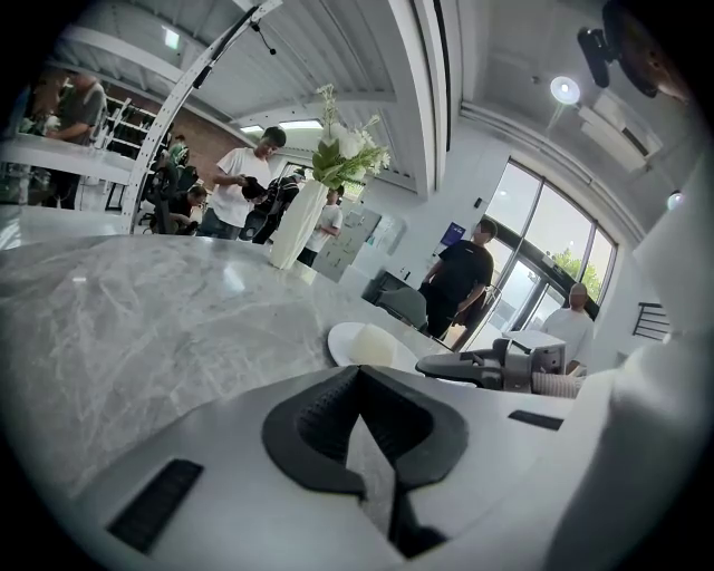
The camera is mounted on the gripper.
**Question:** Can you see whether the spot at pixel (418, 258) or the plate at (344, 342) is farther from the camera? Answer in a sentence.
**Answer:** Looking at the spot at pixel (418, 258) and the plate at (344, 342), the one further back is the spot at pixel (418, 258).

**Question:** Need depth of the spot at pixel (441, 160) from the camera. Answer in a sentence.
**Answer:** Along the camera's viewing axis, the spot at pixel (441, 160) is 1.97m out.

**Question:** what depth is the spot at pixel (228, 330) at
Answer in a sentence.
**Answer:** The spot at pixel (228, 330) sits 0.15m from the camera.

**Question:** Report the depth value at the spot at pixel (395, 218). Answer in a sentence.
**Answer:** The camera is separated from the spot at pixel (395, 218) by 2.83m.

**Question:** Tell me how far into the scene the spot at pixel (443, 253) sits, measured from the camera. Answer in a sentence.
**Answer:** The distance from the camera to the spot at pixel (443, 253) comes out to 1.73m.

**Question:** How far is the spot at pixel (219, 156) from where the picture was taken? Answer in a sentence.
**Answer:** The distance from the camera to the spot at pixel (219, 156) comes out to 3.25m.

